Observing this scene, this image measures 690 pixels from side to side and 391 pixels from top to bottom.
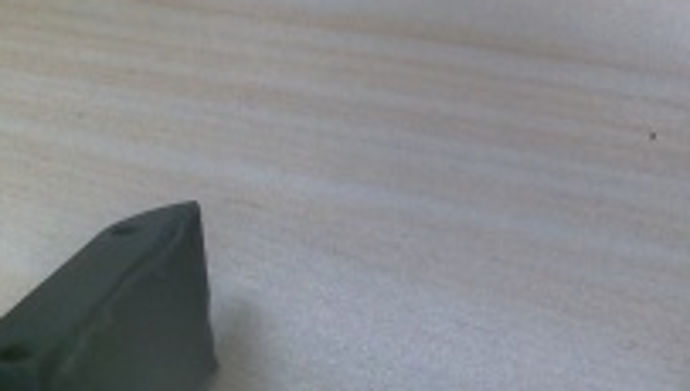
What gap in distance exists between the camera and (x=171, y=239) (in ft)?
0.299

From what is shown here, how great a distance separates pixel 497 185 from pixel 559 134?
1.9 cm

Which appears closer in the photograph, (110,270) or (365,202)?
(110,270)

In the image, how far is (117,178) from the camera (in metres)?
0.162

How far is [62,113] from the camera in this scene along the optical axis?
0.173 m

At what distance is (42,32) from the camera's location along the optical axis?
0.187 meters

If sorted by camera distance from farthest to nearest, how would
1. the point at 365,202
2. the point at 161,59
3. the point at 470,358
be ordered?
the point at 161,59
the point at 365,202
the point at 470,358

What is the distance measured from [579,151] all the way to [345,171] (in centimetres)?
4.9

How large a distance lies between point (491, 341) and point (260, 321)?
43 mm

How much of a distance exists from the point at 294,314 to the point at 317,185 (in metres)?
0.029

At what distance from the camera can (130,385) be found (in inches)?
3.25

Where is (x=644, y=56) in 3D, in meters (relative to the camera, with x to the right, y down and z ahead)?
(0.068, -0.032, 0.162)

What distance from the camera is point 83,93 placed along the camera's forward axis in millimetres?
175

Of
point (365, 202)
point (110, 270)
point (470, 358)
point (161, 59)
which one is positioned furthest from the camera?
point (161, 59)

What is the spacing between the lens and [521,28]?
6.72 inches

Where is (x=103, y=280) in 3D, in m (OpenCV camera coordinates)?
(-0.025, 0.009, 0.081)

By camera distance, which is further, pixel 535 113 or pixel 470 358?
pixel 535 113

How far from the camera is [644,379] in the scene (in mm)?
125

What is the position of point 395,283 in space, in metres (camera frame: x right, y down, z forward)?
(0.010, 0.017, 0.141)

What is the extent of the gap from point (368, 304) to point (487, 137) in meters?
0.045

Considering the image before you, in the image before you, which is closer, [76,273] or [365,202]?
[76,273]

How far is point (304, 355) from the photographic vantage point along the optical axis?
0.445ft
